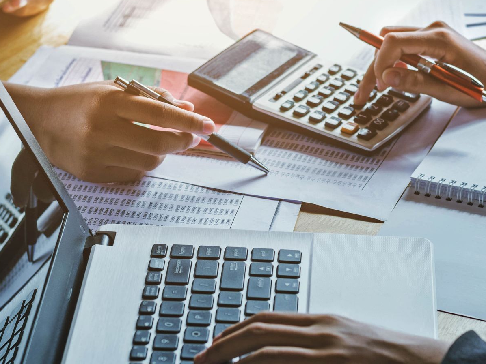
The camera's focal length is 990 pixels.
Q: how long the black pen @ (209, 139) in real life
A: At its longest, the black pen @ (209, 139) measures roughly 125 mm.
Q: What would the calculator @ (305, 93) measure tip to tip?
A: The longest visible dimension of the calculator @ (305, 93) is 161 mm.
